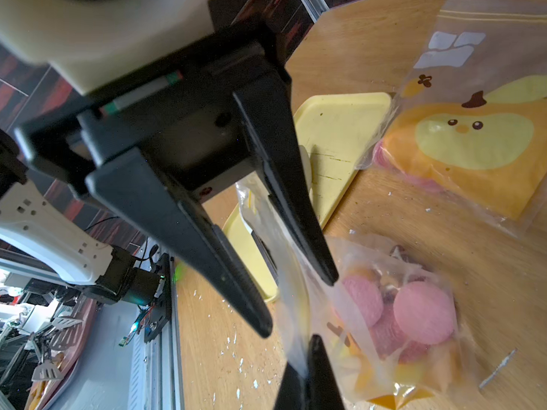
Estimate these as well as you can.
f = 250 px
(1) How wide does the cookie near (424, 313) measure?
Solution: I'd estimate 4.1 centimetres.
